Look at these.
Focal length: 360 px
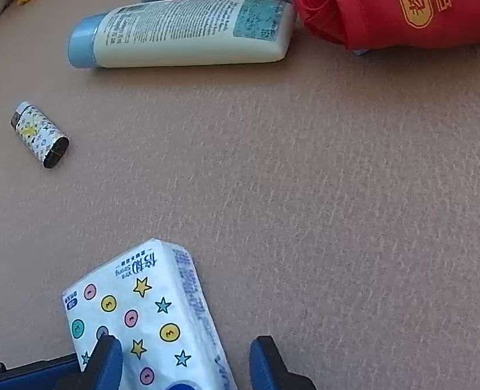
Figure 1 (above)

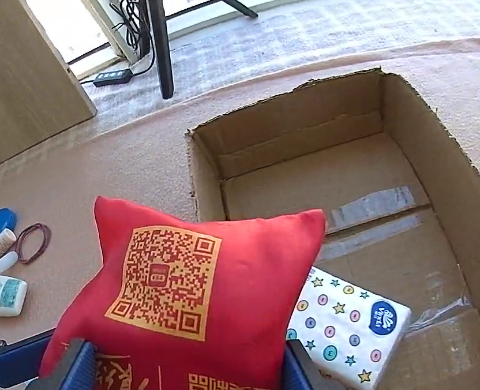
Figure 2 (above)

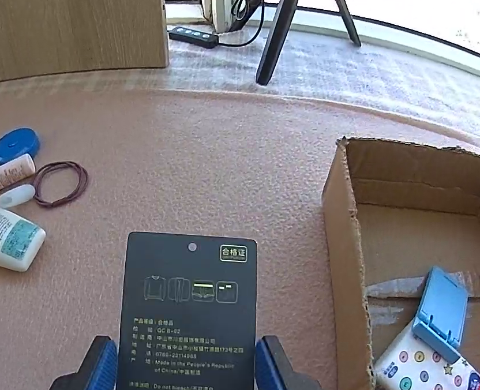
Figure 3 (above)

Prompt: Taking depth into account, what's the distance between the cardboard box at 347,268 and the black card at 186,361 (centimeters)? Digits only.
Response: 11.8

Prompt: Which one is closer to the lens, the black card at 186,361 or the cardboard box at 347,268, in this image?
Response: black card

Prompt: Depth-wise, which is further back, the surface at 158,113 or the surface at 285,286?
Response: surface at 158,113

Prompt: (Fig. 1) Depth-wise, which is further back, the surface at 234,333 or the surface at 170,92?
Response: surface at 170,92

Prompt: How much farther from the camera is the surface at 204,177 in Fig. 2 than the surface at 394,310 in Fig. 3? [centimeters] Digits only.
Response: 3.7

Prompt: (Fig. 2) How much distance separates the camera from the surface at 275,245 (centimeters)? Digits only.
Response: 10.8

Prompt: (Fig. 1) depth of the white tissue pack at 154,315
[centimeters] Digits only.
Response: 11.2

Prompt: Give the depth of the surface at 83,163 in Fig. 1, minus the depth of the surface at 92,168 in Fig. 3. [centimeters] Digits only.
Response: -10.0

